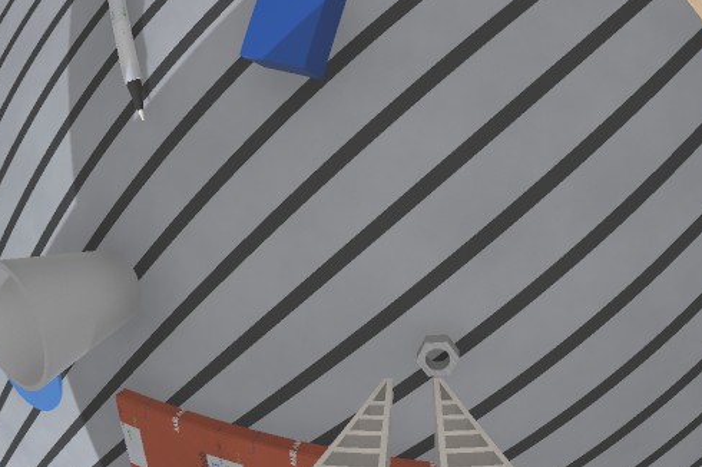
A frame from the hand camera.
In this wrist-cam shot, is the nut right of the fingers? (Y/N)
Y
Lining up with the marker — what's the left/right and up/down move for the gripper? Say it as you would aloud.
Left by eighteen centimetres, then up by sixteen centimetres
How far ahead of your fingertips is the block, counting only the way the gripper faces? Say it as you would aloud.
Seven centimetres
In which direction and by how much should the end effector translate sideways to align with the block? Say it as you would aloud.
Left by five centimetres
